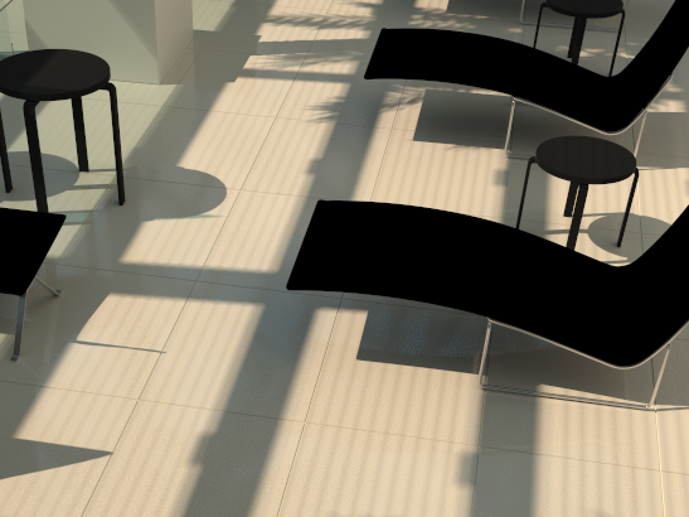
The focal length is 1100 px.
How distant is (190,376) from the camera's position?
547 cm

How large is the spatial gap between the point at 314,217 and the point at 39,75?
188cm

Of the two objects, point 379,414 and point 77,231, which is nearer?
point 379,414

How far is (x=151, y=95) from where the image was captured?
8479 millimetres

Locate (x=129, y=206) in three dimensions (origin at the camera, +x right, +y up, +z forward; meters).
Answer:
(-1.33, 0.32, 6.99)

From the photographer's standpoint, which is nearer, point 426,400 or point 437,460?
point 437,460

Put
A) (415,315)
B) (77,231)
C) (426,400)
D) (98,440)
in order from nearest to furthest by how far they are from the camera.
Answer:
1. (98,440)
2. (426,400)
3. (415,315)
4. (77,231)

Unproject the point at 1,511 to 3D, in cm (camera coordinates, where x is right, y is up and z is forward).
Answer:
(-146, -104, 453)

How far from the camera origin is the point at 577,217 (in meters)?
6.46

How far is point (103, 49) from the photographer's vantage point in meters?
8.58

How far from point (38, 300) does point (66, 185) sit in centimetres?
136

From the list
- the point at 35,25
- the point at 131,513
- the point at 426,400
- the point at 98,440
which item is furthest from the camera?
the point at 35,25

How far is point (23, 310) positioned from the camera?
18.2 ft

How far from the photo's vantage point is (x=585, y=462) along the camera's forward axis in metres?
5.05

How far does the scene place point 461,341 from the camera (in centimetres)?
587

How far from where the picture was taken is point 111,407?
5.21 m

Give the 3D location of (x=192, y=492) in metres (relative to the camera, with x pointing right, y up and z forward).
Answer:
(-0.66, -0.99, 4.71)

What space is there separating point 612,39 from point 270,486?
6243 millimetres

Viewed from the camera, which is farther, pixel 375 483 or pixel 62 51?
pixel 62 51

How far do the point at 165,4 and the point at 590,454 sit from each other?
5057 millimetres

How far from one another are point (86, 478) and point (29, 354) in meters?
1.04

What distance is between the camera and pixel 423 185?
7.40 m

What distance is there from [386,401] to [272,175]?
2474 mm
